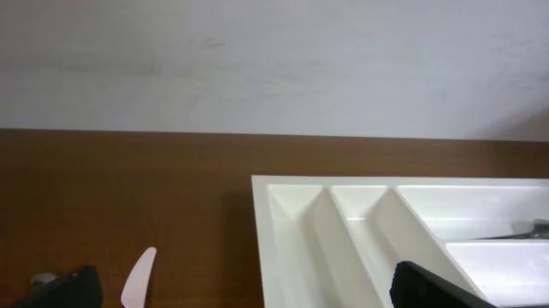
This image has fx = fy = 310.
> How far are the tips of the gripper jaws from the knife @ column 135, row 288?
228 mm.
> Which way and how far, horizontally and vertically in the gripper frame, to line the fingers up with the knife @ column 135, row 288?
105 mm left / 151 mm down.
